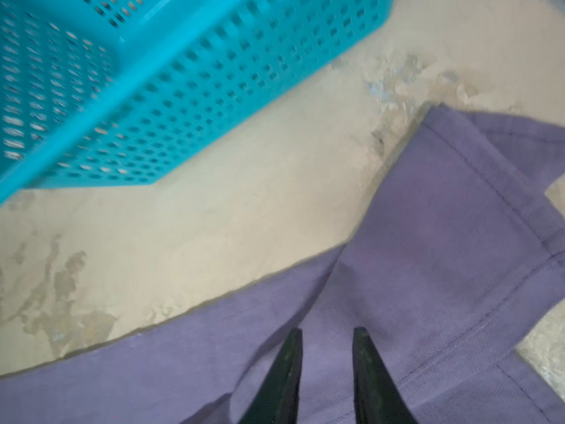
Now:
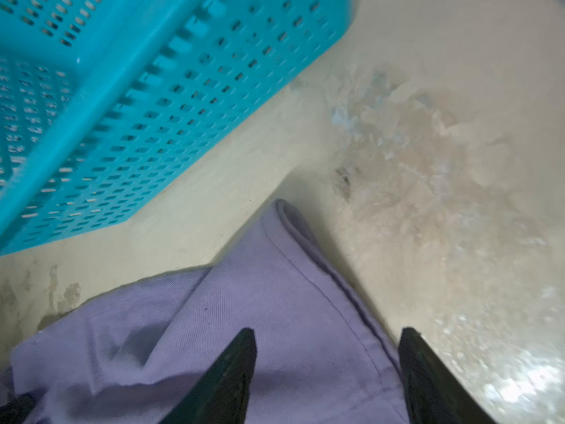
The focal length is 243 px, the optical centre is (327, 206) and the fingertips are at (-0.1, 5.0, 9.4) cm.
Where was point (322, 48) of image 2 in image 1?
[363, 33]
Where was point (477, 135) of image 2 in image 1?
[494, 102]
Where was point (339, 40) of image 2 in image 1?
[378, 29]
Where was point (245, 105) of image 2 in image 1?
[289, 79]
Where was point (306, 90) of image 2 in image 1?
[346, 68]
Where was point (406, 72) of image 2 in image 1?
[435, 54]
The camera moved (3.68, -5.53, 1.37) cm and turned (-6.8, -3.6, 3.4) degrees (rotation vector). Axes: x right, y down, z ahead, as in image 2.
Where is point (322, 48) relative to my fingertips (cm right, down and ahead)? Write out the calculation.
In image 1: (363, 33)
Lens distortion: small
Corrected for the turn = (363, 33) rotated by (6.8, 3.6, -3.4) degrees = (371, -20)
Shift in y = -20 - 48 = -68 px
Pixels from centre = -20 - 206 = -226 px
Depth = (focal length * move down - pixels from centre * move ahead) / shift = (243 * (-5.53) - (-226) * 1.37) / (-68) = (-1343.79 - (-309.62)) / (-68) = -1034.17 / (-68) = 15.2 cm
Right of the camera ~ -0.3 cm
Down from the camera ~ -9.3 cm
From the fingertips = (right, down, depth) - fingertips = (-0.3, -9.3, 15.2) - (-0.1, 5.0, 9.4) = (-0.2, -14.3, 5.8) cm
Is that point where the fingertips would close? no
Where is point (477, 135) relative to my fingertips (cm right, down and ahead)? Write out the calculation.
In image 1: (494, 102)
Lens distortion: small
Corrected for the turn = (494, 102) rotated by (6.8, 3.6, -3.4) degrees = (521, 48)
Shift in y = 48 - 135 = -87 px
Pixels from centre = 48 - 206 = -158 px
Depth = (focal length * move down - pixels from centre * move ahead) / shift = (243 * (-5.53) - (-158) * 1.37) / (-87) = (-1343.79 - (-216.46)) / (-87) = -1127.33 / (-87) = 13.0 cm
Right of the camera ~ 8.1 cm
Down from the camera ~ -3.6 cm
From the fingertips = (right, down, depth) - fingertips = (8.1, -3.6, 13.0) - (-0.1, 5.0, 9.4) = (8.2, -8.6, 3.6) cm
Is that point where the fingertips would close? no
